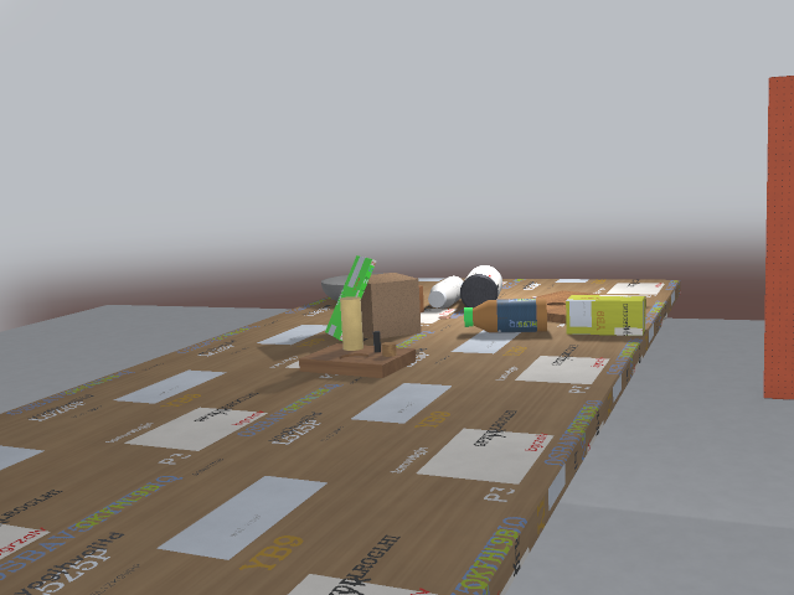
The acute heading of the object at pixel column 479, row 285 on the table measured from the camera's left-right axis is 79°.
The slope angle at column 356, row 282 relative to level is 64°.
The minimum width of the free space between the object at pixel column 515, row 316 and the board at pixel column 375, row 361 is 169mm.
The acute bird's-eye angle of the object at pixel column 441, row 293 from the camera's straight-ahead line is 19°.
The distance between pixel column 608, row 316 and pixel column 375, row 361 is 372mm.
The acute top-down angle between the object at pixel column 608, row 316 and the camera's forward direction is 69°.
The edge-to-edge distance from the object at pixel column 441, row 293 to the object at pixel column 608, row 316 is 260mm.
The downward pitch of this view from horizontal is 9°.
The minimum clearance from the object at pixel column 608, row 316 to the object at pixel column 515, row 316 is 28mm.
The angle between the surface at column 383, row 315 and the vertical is 0°.
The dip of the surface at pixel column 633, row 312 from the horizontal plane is 90°.
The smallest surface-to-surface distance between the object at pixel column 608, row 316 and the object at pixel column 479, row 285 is 191mm.
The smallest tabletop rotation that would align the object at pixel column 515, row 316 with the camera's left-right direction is 7°.
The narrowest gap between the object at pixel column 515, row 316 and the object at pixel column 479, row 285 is 150mm.
